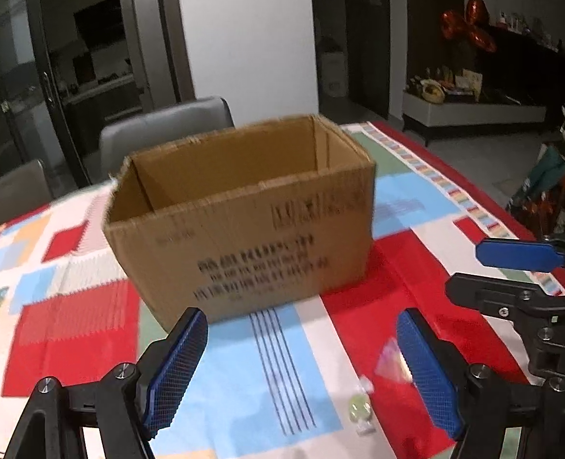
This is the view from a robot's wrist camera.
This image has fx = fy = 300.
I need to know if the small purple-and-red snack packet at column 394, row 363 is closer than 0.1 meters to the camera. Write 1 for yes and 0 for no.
0

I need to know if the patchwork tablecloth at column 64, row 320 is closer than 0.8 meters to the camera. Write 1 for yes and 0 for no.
1

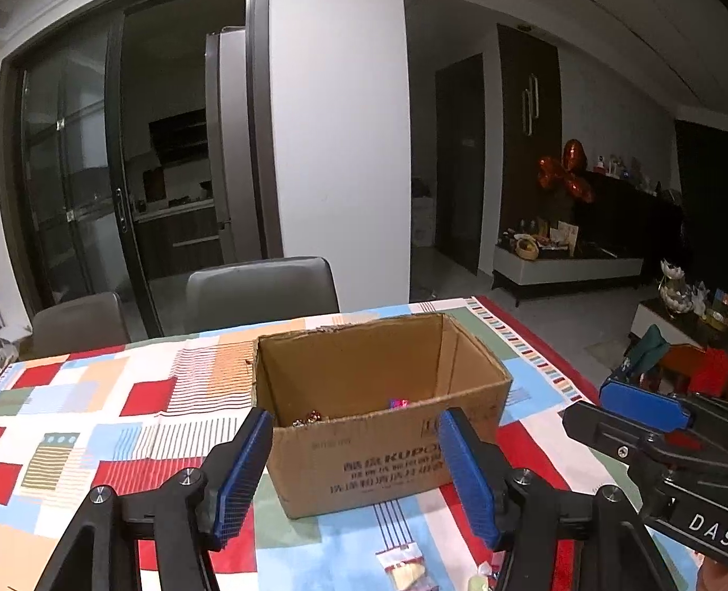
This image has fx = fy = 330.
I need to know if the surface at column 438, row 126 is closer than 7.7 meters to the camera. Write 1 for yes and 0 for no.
1

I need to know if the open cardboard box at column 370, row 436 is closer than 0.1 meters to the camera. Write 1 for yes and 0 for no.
0

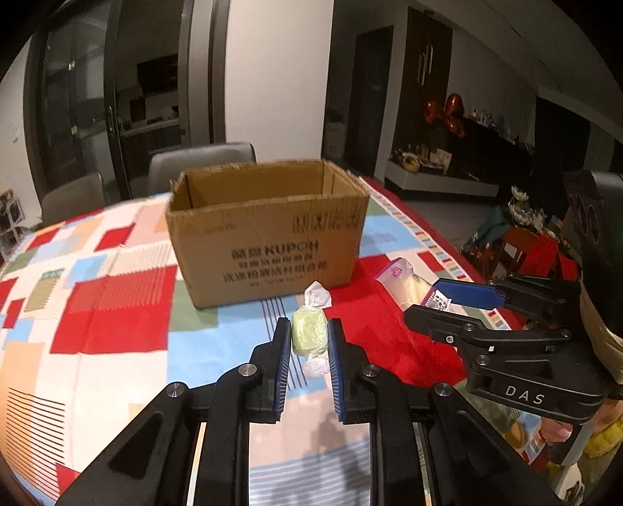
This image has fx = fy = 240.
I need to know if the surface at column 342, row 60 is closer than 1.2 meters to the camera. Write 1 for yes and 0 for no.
0

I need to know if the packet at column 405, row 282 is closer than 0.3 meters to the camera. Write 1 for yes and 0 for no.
1

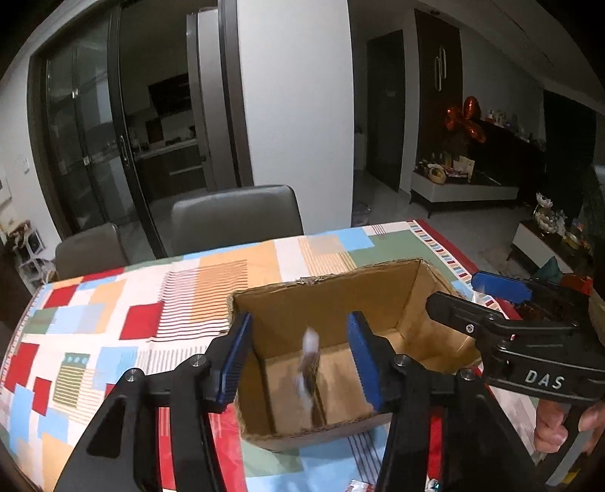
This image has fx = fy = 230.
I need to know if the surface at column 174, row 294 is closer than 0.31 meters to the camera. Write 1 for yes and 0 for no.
0

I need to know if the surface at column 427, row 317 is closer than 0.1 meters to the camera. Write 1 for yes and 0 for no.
0

